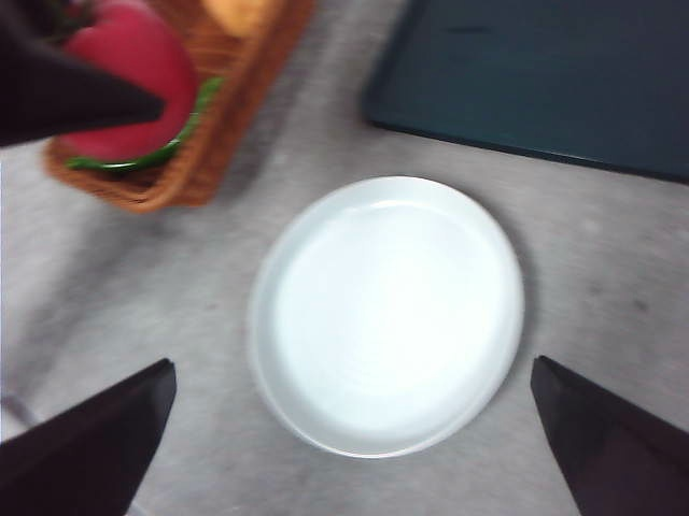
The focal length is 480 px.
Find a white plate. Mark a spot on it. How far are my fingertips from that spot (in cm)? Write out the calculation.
Where the fingertips would meet: pixel (357, 372), depth ≈ 12.3 cm
White plate: pixel (385, 312), depth ≈ 32.4 cm
Ahead = object depth - fingertip depth = 32.4 - 12.3 = 20.1 cm
Right of the fingertips ≈ 2.1 cm
Down from the fingertips ≈ 0.8 cm
Total distance = √(ahead² + right² + down²) = √(20.1² + 2.1² + 0.8²) = 20.2 cm
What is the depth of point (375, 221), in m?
0.35
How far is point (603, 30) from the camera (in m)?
0.33
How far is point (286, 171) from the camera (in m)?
0.41
